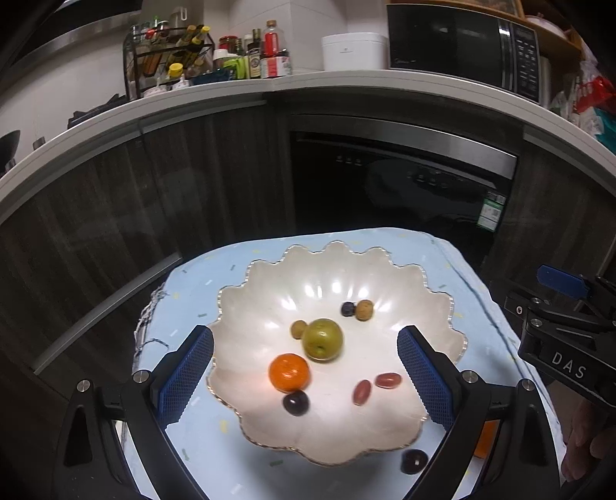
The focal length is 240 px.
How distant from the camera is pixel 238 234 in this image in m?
0.682

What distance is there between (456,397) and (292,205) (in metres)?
0.757

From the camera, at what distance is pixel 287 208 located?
78.7 cm

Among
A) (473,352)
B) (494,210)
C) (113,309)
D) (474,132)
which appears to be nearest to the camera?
(473,352)

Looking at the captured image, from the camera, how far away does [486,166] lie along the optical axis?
0.326 meters

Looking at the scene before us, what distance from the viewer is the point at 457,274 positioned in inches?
13.81

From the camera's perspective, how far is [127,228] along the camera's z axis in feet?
1.341

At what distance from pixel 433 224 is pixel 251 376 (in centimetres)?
48.6

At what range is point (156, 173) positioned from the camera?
1.361 feet

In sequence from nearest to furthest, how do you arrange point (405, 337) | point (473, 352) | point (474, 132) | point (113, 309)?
point (405, 337)
point (473, 352)
point (474, 132)
point (113, 309)

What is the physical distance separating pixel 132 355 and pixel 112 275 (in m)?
0.252

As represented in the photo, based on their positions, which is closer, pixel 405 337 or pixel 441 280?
pixel 405 337

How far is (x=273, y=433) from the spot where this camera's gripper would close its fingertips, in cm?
12.4

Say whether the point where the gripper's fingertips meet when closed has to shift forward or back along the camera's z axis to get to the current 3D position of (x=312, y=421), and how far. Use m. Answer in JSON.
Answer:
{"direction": "forward", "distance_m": 0.074}

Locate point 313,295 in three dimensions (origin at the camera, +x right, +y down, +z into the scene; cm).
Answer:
(1.4, 4.6, 33.5)

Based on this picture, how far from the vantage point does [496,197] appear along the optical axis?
34.2 centimetres

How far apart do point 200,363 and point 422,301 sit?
0.879ft

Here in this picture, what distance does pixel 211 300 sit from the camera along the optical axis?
350 millimetres

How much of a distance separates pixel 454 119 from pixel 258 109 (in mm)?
489

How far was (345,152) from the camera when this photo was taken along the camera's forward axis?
0.535 metres

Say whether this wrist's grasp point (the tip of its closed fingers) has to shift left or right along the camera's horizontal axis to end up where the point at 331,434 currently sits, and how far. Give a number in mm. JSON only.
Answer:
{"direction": "right", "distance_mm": 28}

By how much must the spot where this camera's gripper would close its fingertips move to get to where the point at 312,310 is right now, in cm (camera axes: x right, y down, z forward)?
(1.2, 3.2, 19.2)

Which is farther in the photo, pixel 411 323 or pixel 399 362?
pixel 411 323

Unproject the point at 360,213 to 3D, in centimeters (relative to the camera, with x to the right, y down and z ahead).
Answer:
(15.1, -13.4, 61.4)

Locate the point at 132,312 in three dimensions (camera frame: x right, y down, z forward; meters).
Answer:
(-0.438, 0.126, 0.479)

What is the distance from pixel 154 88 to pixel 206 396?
79.3 centimetres
